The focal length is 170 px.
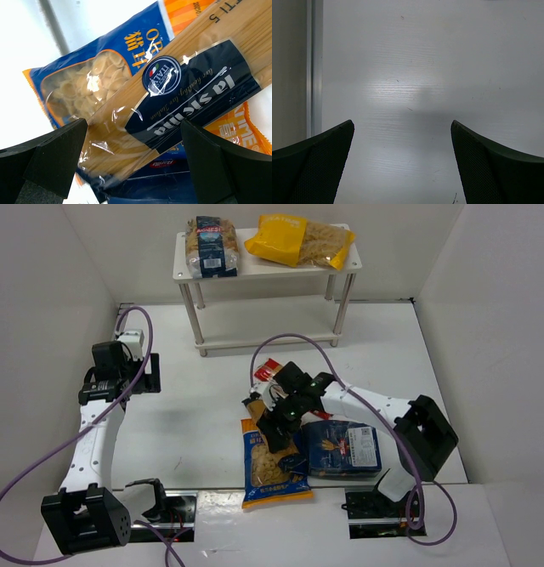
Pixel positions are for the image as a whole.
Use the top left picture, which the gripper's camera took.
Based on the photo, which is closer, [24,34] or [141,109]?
[141,109]

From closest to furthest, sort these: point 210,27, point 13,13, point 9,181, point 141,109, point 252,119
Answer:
1. point 9,181
2. point 210,27
3. point 141,109
4. point 252,119
5. point 13,13

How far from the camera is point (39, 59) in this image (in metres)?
0.264

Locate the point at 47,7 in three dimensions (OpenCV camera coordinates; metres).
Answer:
(-0.129, -0.131, 0.231)

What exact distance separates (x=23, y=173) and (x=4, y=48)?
313mm

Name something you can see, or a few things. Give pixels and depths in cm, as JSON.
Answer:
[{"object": "blue label", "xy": [186, 93], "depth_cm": 12.7}]

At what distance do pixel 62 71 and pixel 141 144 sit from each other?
0.128 m

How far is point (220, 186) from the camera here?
0.076 m

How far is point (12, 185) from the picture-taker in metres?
0.065

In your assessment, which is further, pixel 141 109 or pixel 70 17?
pixel 70 17

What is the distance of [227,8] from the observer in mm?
113

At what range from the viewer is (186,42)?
0.124 m

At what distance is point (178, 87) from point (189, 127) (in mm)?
32

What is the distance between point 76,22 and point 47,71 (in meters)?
0.076

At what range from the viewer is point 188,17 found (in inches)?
5.60

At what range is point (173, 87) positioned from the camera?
0.128m

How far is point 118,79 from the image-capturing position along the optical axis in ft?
0.549

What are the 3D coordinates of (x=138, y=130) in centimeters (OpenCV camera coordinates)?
(-0.1, 2.6, 14.5)
